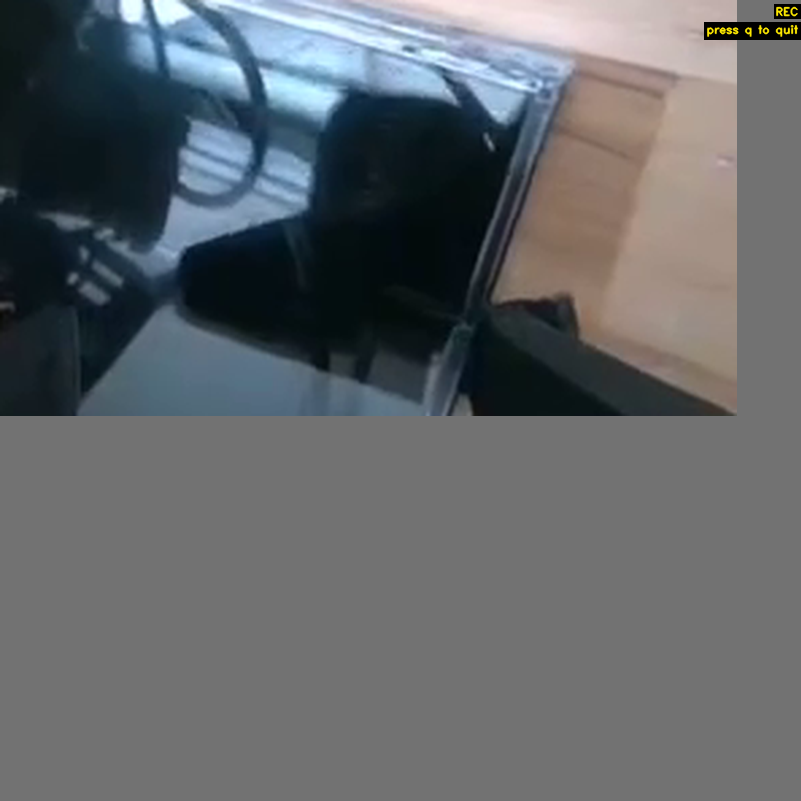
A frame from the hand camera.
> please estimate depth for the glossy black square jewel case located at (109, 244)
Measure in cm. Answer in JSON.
{"result_cm": 12.0}
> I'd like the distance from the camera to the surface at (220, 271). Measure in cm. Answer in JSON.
{"result_cm": 11.6}
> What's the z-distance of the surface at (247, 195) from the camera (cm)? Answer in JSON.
{"result_cm": 11.2}
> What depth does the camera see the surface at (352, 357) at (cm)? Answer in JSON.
{"result_cm": 11.3}
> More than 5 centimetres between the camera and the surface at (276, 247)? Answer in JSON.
{"result": true}
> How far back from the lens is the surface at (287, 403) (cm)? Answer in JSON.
{"result_cm": 11.7}
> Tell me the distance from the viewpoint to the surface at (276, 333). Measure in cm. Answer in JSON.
{"result_cm": 11.6}
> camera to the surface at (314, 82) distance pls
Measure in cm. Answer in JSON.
{"result_cm": 10.7}
